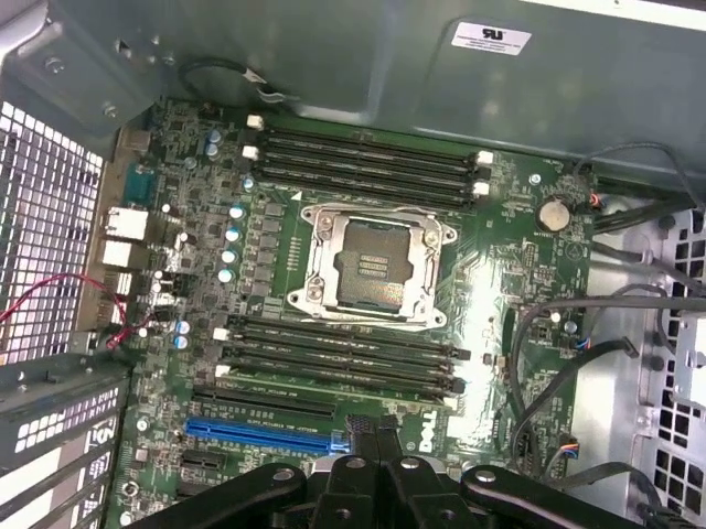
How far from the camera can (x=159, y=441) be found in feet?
0.900

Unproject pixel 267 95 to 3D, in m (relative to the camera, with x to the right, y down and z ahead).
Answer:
(-0.052, -0.108, 0.268)

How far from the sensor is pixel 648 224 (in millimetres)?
312

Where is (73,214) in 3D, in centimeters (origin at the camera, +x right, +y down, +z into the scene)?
(-14.8, -2.9, 22.8)

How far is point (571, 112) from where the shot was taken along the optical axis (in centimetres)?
23.6

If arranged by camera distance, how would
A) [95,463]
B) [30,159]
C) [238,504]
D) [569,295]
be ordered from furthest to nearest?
[569,295], [95,463], [30,159], [238,504]

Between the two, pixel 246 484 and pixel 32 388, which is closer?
pixel 246 484

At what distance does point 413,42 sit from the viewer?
196 millimetres

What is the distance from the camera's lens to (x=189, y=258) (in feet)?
0.928

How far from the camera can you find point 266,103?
27.8 centimetres

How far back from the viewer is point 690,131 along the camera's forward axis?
236mm

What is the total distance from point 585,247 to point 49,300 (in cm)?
32.0

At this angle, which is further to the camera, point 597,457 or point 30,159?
point 597,457

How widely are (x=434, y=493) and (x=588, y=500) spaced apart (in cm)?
26.4

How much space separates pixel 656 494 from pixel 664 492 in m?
0.014

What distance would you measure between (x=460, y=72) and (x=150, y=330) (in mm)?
234

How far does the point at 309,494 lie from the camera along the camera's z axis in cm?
10.0
